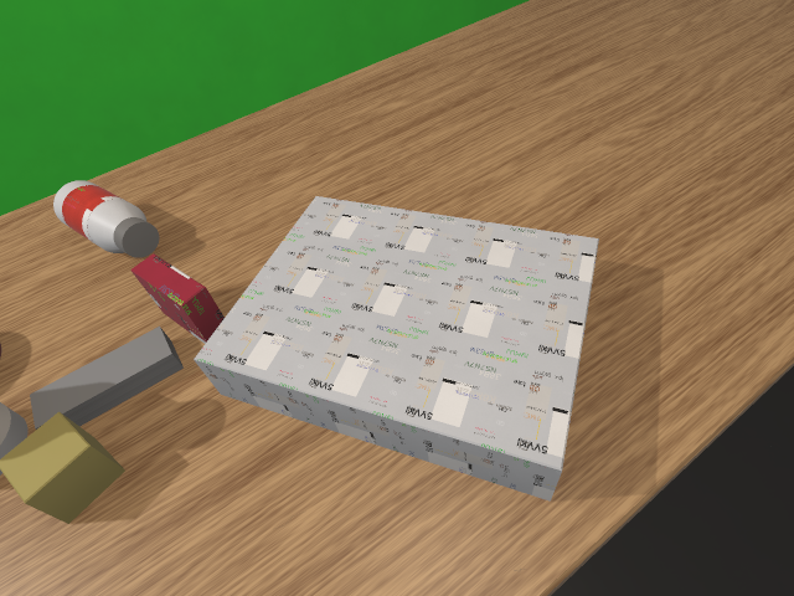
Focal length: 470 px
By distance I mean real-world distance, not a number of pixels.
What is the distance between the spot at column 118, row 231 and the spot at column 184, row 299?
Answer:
127mm
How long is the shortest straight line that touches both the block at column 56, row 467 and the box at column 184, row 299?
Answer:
84mm
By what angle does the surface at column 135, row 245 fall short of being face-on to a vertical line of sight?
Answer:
90°
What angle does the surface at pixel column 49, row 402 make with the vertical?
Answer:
90°
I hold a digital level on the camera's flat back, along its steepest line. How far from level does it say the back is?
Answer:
42°
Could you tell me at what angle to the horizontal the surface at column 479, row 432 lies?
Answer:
0°
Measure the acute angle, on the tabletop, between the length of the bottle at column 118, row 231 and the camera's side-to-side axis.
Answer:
36°
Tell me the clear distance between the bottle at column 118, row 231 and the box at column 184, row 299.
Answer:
59mm
